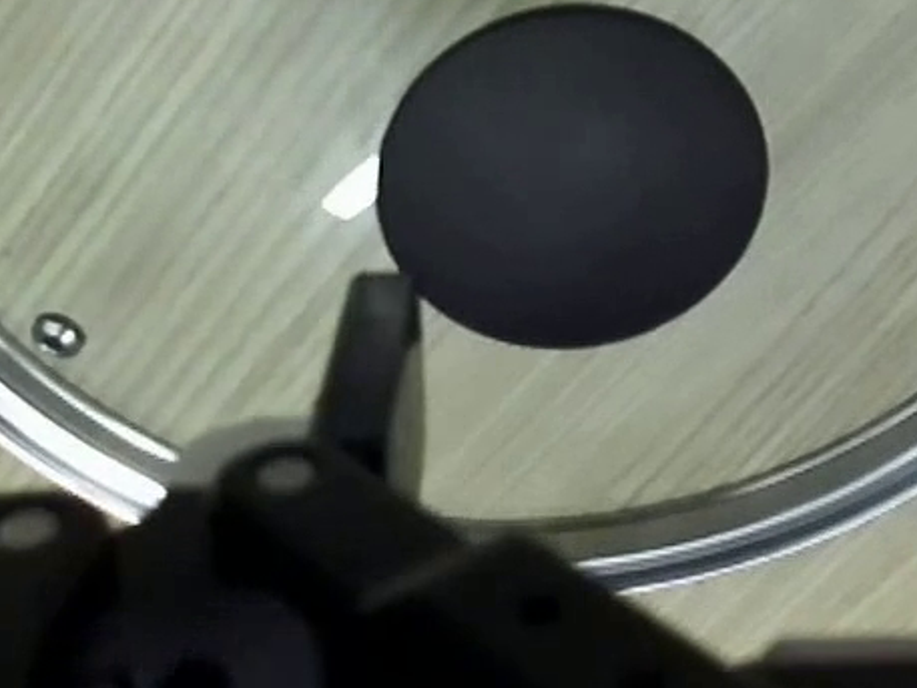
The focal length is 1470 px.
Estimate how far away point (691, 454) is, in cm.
34.1
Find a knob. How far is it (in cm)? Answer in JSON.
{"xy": [572, 175], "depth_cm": 21.2}
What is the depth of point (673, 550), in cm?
34.3
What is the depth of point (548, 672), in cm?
8.7
